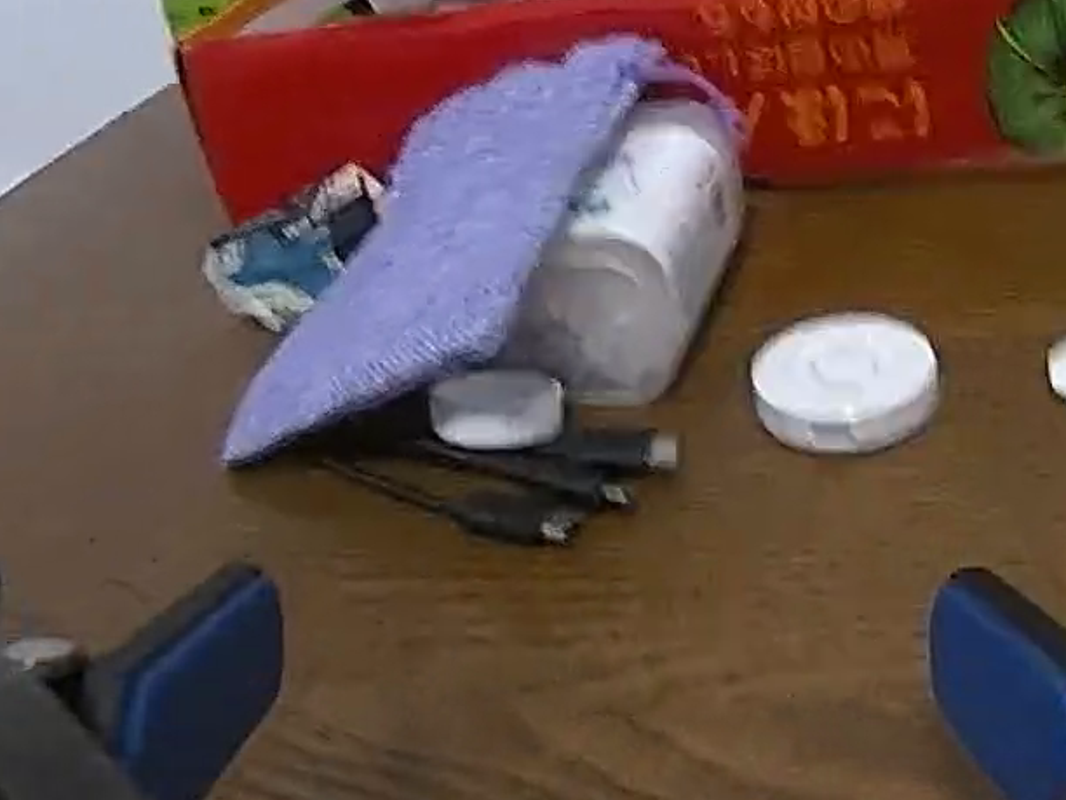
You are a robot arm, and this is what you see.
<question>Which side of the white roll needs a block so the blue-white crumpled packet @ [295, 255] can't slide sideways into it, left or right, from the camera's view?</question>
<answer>Left</answer>
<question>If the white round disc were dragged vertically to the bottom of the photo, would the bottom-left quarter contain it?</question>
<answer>No</answer>
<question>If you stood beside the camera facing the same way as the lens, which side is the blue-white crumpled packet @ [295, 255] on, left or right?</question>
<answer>Left</answer>
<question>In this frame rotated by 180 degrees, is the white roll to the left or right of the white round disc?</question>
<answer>Right</answer>
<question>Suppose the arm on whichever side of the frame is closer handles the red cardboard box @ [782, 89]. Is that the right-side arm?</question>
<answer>Yes</answer>
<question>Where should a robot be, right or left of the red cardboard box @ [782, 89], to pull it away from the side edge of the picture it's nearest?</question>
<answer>Left</answer>
